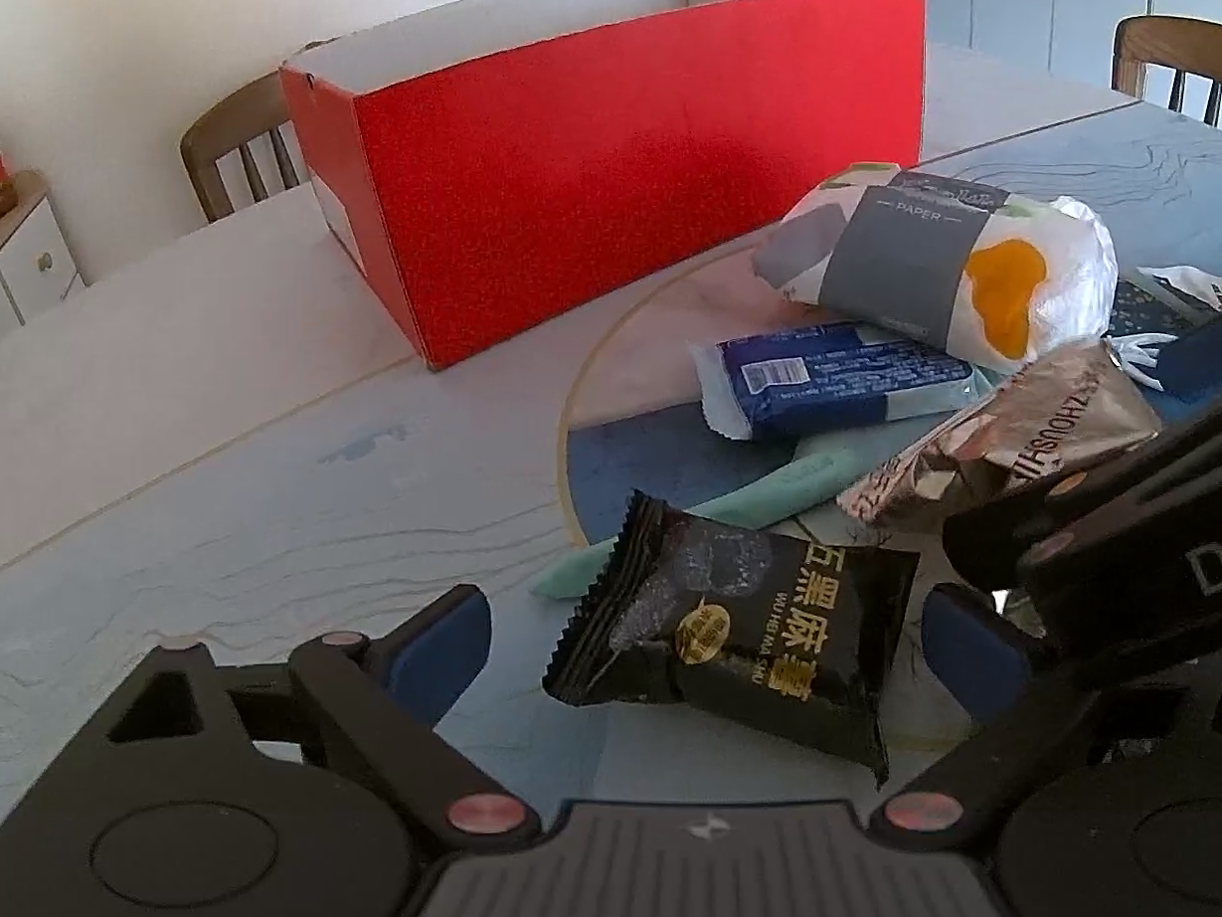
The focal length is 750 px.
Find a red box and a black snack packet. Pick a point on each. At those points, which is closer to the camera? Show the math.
Red box: at (512, 154), depth ≈ 23.5 cm
Black snack packet: at (777, 635), depth ≈ 13.5 cm
Compare the depths: 13.5 < 23.5
Answer: black snack packet
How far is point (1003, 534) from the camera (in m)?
0.13
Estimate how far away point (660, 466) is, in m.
0.22
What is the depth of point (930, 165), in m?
0.38
